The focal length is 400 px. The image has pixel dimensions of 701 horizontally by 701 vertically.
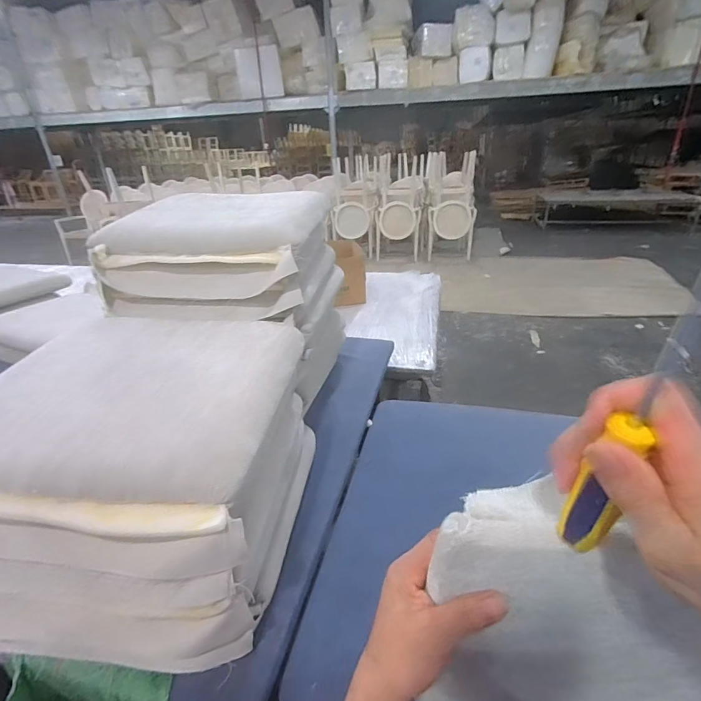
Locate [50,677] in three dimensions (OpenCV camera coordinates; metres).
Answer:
(-0.394, 0.431, 0.522)

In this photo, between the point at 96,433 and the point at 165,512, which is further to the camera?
the point at 96,433

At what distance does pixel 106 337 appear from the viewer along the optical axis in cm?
65.1

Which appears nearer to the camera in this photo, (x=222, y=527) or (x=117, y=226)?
(x=222, y=527)

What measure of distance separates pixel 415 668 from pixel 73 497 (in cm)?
38.7

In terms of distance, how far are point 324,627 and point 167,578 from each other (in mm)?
262

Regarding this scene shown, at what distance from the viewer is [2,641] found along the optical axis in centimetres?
51.9

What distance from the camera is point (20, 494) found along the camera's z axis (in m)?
0.442

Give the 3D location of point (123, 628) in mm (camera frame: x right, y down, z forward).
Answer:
(-281, 343, 490)

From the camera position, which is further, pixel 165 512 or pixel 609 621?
pixel 165 512

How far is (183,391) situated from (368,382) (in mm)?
662

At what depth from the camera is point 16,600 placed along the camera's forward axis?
0.500m

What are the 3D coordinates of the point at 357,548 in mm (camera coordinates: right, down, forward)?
(11, 340, 680)

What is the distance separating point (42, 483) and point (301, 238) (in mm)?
538

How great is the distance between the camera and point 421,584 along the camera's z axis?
1.109ft

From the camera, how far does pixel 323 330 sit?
0.986m

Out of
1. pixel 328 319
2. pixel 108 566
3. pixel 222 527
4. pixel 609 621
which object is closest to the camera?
pixel 609 621

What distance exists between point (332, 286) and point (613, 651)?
845 millimetres

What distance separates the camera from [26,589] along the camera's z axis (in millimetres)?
494

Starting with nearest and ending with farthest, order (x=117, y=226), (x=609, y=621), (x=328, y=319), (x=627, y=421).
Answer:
(x=627, y=421)
(x=609, y=621)
(x=117, y=226)
(x=328, y=319)

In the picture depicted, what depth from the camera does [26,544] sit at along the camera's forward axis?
1.528ft

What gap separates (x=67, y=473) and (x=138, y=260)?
0.486 meters

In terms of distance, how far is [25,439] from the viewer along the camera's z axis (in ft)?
1.532
